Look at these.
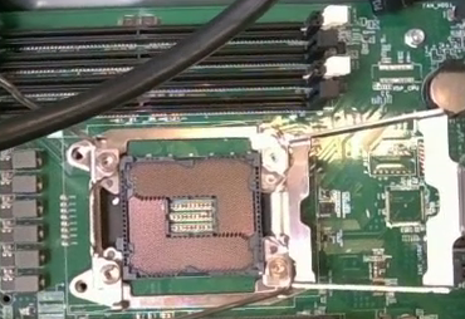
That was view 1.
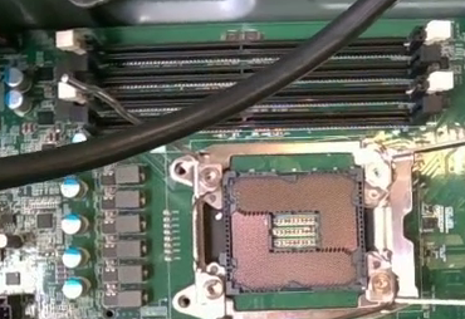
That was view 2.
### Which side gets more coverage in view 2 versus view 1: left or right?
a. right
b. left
b

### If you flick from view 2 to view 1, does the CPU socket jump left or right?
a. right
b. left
b

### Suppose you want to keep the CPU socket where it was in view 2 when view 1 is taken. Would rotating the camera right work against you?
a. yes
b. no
a

